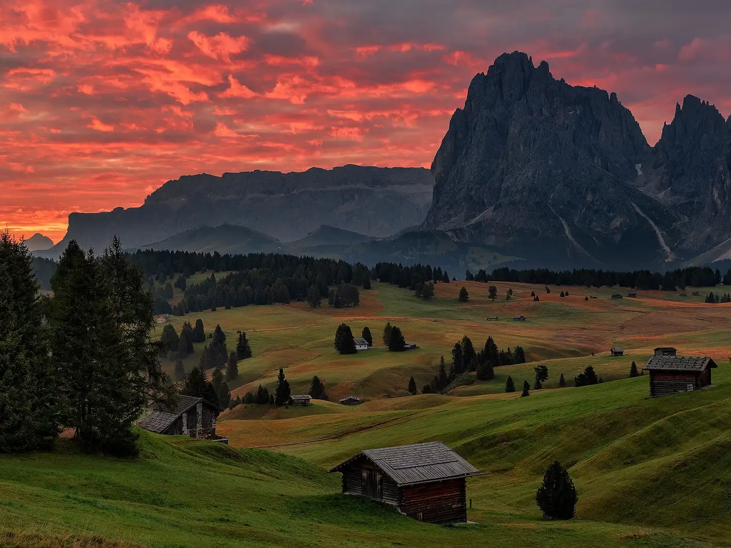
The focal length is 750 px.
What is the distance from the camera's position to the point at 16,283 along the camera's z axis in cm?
4978

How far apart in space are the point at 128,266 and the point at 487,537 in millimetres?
34461

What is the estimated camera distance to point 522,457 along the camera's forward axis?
6893 centimetres

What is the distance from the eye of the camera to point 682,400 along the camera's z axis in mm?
69428

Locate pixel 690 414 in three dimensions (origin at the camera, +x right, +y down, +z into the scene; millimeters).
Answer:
(26733, 11623, 63204)

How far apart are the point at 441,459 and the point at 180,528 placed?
22.5 metres

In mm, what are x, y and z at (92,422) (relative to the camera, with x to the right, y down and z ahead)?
(-18709, 10195, 50488)

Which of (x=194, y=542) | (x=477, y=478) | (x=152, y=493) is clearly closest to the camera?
(x=194, y=542)

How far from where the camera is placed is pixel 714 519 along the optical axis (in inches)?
1845

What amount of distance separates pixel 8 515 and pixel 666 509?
39.5 m

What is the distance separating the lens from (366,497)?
50.4 meters

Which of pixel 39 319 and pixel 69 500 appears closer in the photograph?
pixel 69 500

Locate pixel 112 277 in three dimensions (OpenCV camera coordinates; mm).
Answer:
(-19831, 296, 57880)

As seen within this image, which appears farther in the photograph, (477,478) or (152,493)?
(477,478)

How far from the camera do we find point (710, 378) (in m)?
77.3

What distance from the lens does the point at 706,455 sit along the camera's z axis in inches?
2106

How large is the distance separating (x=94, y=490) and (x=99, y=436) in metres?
12.8

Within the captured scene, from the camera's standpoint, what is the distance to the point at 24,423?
45095mm

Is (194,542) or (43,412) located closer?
(194,542)

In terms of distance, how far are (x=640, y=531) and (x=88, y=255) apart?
4215cm

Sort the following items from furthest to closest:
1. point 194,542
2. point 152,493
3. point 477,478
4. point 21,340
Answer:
point 477,478 → point 21,340 → point 152,493 → point 194,542

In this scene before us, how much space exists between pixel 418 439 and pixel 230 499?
38.4m

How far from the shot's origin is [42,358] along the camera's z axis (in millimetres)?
48888
